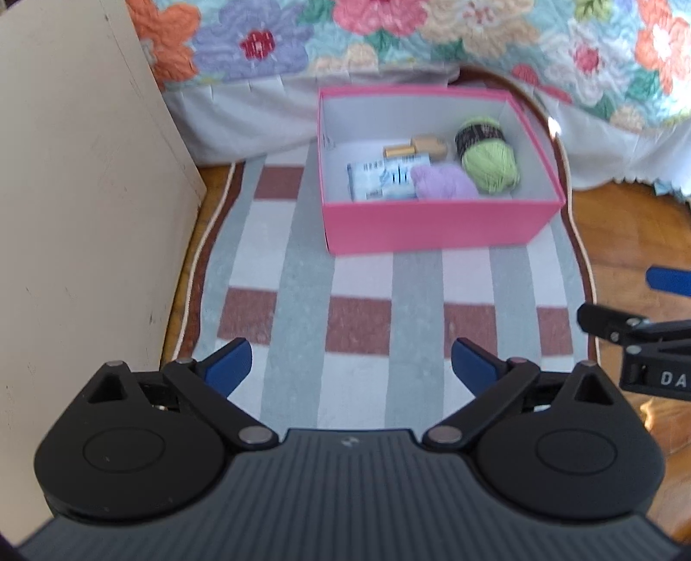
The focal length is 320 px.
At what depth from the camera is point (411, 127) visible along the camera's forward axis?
17.99 inches

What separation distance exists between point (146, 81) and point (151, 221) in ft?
0.542

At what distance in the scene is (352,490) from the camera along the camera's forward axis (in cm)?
4.6

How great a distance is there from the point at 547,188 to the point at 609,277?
0.215 m

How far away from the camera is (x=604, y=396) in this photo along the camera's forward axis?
64 millimetres

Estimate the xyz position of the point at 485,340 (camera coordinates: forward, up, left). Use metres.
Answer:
(0.356, -0.089, -0.165)

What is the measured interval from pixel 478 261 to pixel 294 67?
37.4 centimetres

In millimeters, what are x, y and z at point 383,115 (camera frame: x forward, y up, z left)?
(439, 222, -52)

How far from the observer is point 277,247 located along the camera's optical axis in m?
0.412

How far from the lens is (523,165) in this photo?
0.392 m

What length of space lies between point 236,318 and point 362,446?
1.122ft

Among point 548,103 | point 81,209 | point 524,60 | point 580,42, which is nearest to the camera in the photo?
point 81,209

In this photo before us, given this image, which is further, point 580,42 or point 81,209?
point 580,42

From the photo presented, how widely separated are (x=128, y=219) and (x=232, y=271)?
0.506 ft

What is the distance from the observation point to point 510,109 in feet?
1.310

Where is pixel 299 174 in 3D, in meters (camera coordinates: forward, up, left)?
(0.469, 0.138, 0.073)

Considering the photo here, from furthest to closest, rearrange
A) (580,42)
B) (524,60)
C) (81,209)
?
(524,60) > (580,42) > (81,209)

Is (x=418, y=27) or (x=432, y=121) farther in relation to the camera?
(x=432, y=121)

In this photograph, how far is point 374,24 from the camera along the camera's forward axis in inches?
14.50

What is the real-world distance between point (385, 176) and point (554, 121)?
29.1 cm

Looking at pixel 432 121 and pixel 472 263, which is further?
pixel 432 121

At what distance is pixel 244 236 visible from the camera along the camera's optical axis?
1.379 ft

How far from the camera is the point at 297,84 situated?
1.359 feet
